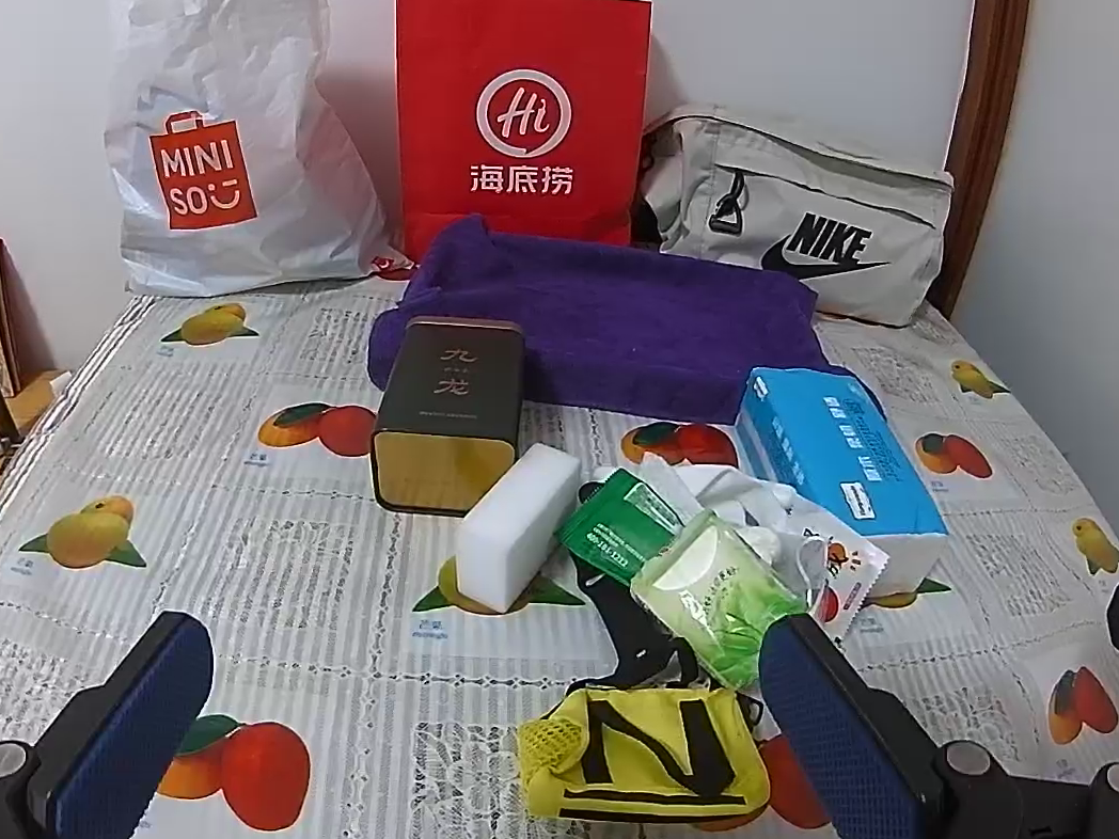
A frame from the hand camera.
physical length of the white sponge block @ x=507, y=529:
91 millimeters.
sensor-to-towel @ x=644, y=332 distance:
544 millimeters.
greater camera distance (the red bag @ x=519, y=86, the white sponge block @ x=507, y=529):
The red bag.
